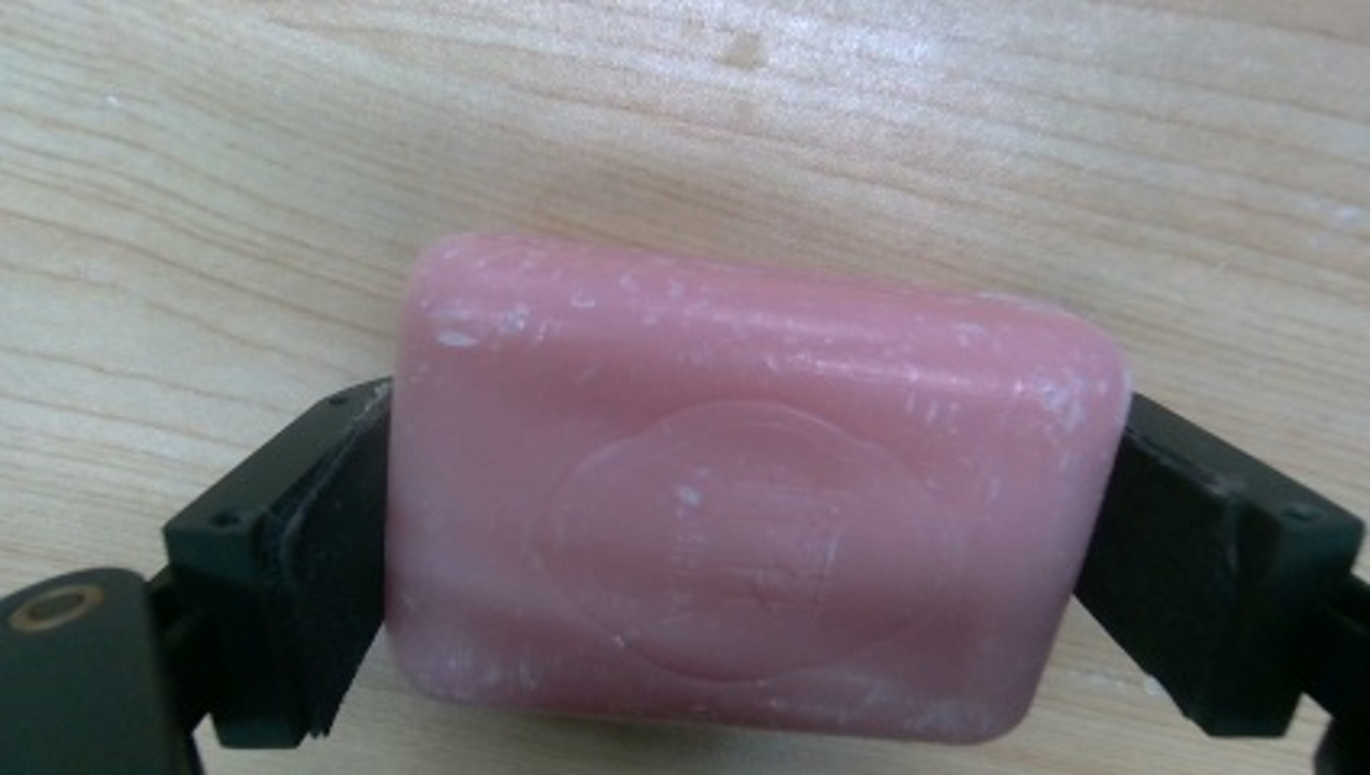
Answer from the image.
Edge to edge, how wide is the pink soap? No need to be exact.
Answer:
5 cm
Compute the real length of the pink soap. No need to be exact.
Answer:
7 cm
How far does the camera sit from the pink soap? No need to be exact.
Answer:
7 cm
